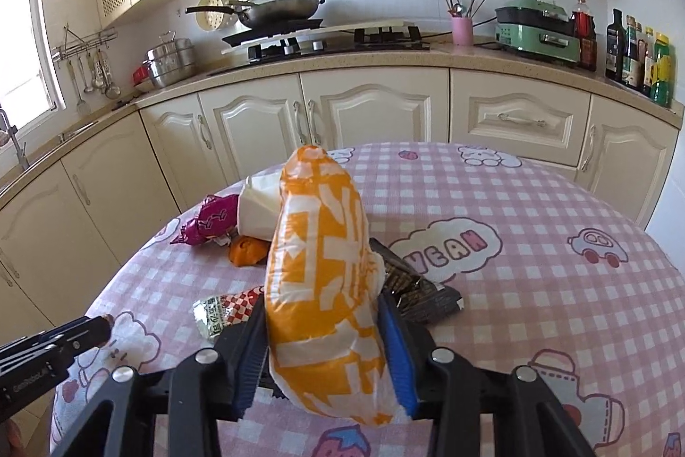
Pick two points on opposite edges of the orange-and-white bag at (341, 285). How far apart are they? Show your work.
Real size ≈ 5.1 cm
Edges: (264, 293), (384, 281)
Size in the image = √((384 - 264)² + (293 - 281)²) = 121 px
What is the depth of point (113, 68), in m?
1.221
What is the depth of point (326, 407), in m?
0.095
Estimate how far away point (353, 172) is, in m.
0.302
